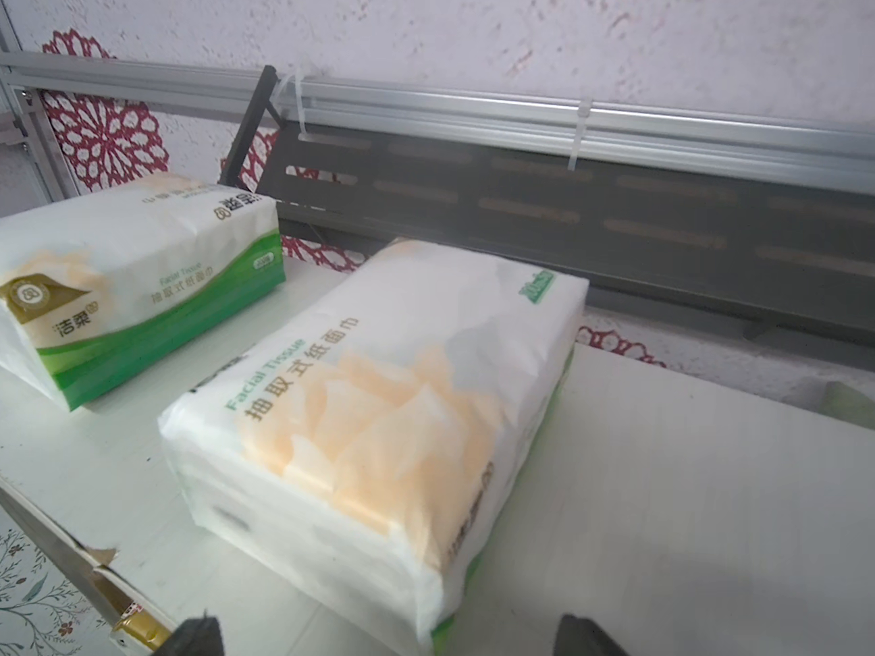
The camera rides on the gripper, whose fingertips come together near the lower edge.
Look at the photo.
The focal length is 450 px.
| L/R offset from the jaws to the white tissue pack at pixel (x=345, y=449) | Left by 1.0 cm. |
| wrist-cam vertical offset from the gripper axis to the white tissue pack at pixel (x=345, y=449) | Up by 2.9 cm. |
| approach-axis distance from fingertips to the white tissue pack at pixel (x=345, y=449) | 2.7 cm. |
